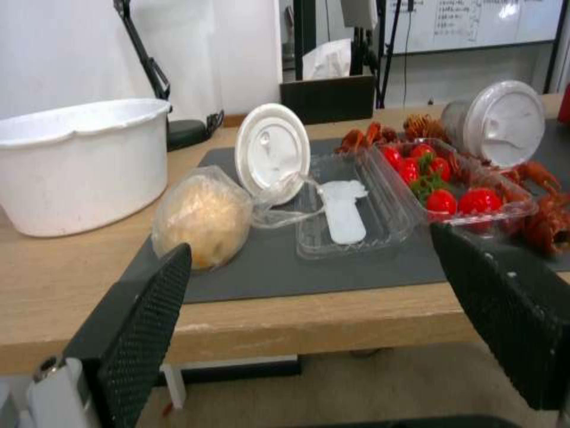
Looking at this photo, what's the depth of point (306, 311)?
It's roughly 21.5cm from the lens.
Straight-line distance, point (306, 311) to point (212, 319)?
Approximately 7.1cm.
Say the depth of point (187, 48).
Point (187, 48) sits about 75.4cm away.
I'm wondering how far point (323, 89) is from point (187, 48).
Somewhere around 36.9cm.
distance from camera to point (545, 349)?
Close to 6.6cm.
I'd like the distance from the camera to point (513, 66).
Roughly 267.2cm.
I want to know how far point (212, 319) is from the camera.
21.7cm.
